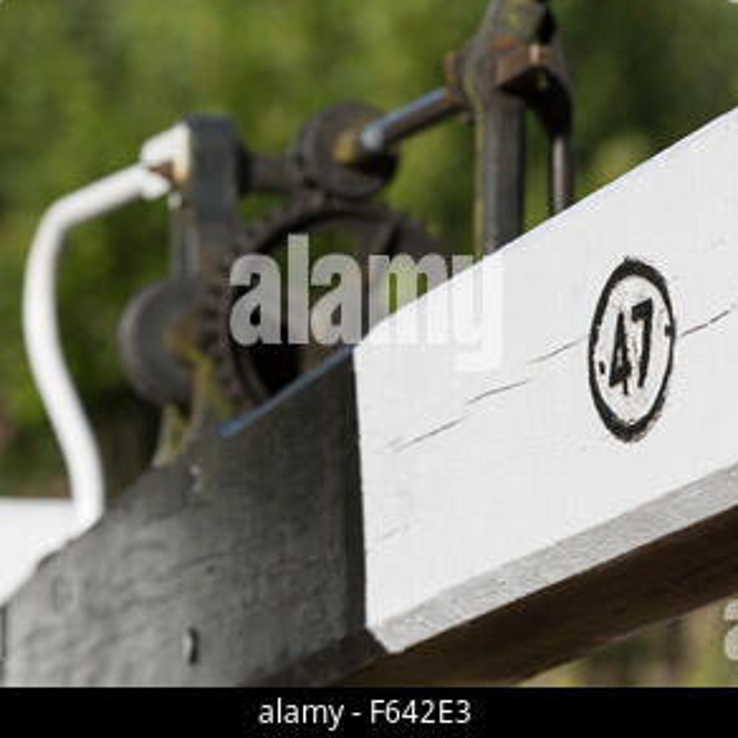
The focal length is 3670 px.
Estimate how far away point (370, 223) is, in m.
5.111
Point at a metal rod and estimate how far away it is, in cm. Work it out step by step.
Location: (405, 122)
Opposite edges: (352, 157), (451, 99)
Size in pixels = √((451 − 352)² + (157 − 99)²) = 115 px
True size ≈ 15.1 cm
Depth = focal length × true size ÷ size in pixels = 3670 × 15.1 ÷ 115 = 481.9 cm
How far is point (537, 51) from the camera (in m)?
4.417
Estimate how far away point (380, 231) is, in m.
5.102
